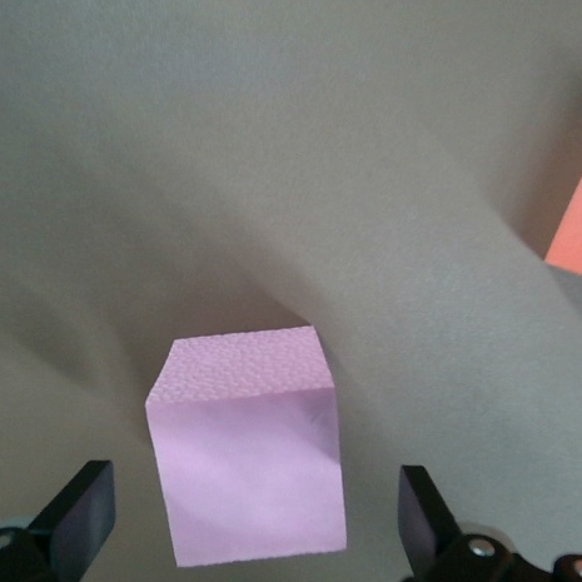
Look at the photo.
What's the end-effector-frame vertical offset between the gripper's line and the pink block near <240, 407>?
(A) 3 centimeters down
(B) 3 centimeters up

B

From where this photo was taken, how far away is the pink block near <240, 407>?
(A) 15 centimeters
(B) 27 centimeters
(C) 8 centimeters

A

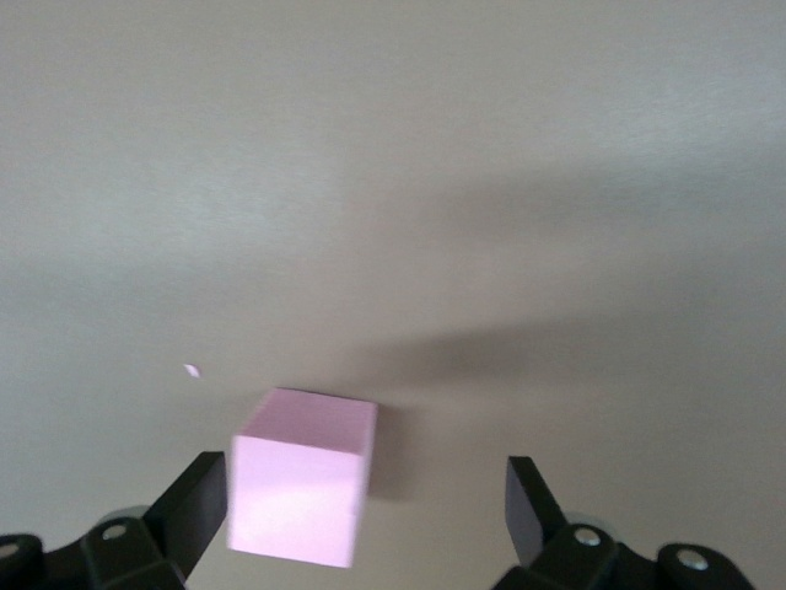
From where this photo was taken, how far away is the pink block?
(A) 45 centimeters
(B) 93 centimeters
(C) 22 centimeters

C

